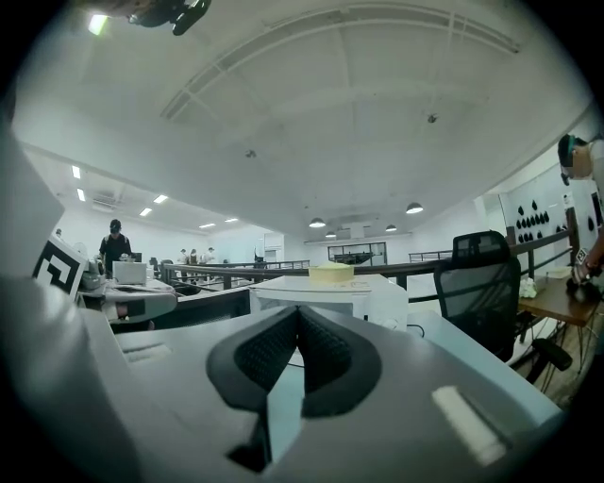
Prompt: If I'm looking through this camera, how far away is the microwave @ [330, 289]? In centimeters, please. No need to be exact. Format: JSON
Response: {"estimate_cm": 42}

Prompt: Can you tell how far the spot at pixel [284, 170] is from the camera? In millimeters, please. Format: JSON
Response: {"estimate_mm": 3856}

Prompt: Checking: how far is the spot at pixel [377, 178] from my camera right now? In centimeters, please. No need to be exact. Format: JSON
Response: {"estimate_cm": 405}

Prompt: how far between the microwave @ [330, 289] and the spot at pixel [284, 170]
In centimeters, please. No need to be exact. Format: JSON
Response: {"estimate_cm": 405}

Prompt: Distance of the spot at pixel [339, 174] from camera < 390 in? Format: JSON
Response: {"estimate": true}

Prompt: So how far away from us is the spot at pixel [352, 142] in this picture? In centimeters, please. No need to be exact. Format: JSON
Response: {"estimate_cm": 297}

